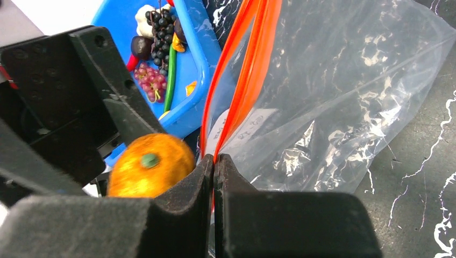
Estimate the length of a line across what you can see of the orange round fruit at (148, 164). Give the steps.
Real span ≈ 3.9 cm
Endpoints: (115, 164), (194, 166)
Apparent span = √((194 − 115)² + (166 − 164)²) = 79 px
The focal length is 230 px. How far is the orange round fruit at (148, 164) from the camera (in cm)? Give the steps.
Depth = focal length × real span / apparent span = 230 × 3.9 / 79 = 11.4 cm
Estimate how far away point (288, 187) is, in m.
0.35
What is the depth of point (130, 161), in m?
0.11
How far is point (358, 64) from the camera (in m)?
0.31
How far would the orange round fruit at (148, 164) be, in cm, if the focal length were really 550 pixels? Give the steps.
Depth = focal length × real span / apparent span = 550 × 3.9 / 79 = 27.2 cm
